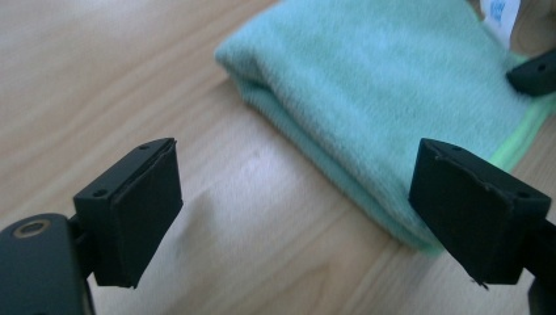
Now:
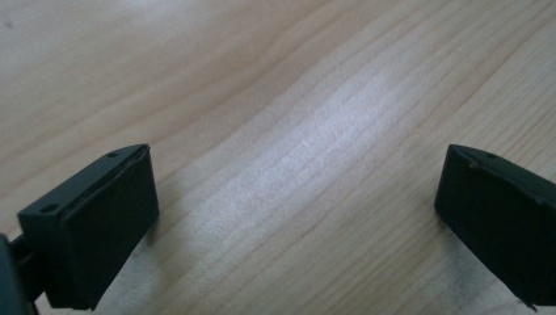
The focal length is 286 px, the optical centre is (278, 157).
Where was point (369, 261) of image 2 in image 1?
out of view
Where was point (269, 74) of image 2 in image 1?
[76, 135]
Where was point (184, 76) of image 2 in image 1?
out of view
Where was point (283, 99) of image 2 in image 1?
[85, 160]
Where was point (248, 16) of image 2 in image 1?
[68, 75]
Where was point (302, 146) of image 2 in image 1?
hidden
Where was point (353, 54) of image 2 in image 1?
[161, 111]
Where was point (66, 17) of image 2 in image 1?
out of view
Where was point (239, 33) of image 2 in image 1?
[55, 93]
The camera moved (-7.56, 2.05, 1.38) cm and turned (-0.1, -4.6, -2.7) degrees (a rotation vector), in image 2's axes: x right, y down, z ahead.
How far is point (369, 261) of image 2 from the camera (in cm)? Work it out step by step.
Same point in image 1: out of view, so can't triangulate
Estimated depth ≈ 9.1 cm
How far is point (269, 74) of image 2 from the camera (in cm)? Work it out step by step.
Same point in image 1: (76, 135)
Lens distortion: small
Without the rotation = (76, 135) rotated by (0.1, 4.6, 2.7) degrees = (110, 127)
Parallax in x = 110 - 269 = -159 px
Pixels from centre = 110 - 278 = -168 px
Depth = (focal length · move right - pixels from centre · move ahead) / parallax = (286 · (-7.56) - (-168) · 1.38) / (-159) = (-2162.16 - (-231.84)) / (-159) = -1930.32 / (-159) = 12.1 cm
